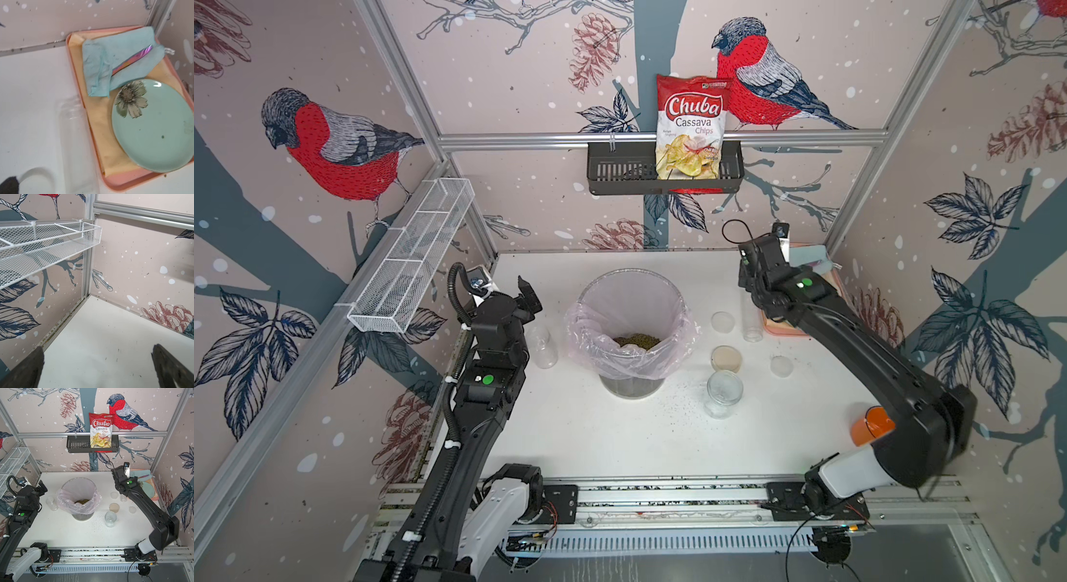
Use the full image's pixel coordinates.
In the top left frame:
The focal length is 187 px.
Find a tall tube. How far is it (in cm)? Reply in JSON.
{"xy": [78, 160], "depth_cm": 36.4}
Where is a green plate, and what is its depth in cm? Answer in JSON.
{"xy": [155, 128], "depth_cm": 41.4}
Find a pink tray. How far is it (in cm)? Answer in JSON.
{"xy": [119, 183], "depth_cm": 35.3}
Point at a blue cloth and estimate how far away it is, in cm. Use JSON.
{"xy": [116, 59], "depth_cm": 49.6}
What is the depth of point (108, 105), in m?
0.42
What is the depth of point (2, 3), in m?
0.40
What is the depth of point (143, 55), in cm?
52.4
